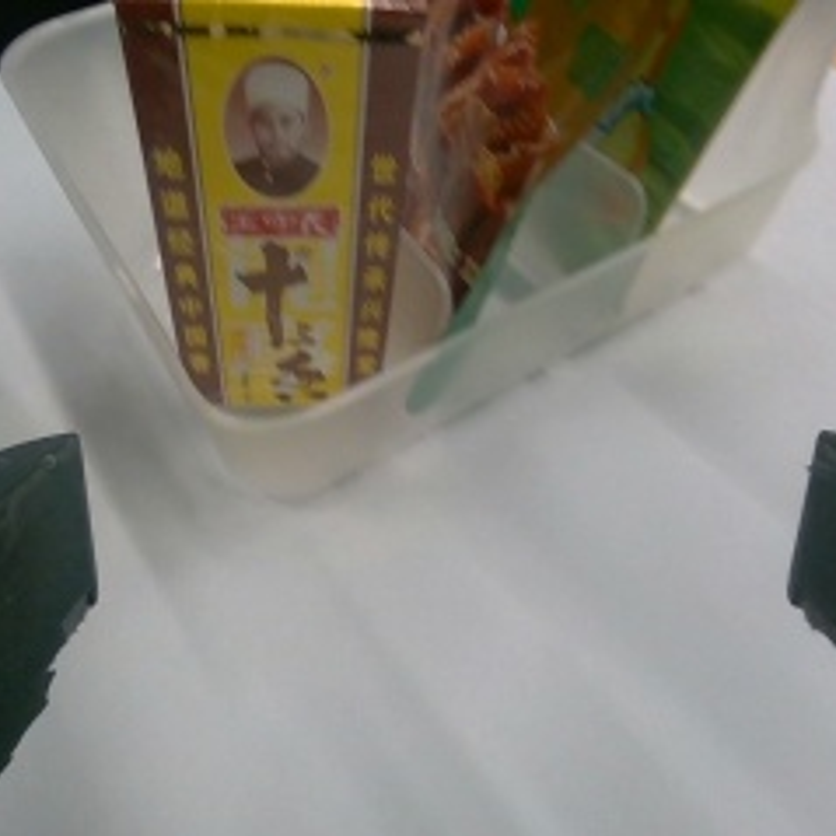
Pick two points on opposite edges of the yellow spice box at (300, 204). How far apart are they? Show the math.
Actual span ~ 5.8 cm
Edges: (152, 204), (404, 204)
Span in pixels = 404 - 152 = 252 px
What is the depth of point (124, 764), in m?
0.19
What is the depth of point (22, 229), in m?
0.31
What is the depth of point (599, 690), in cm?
19.6
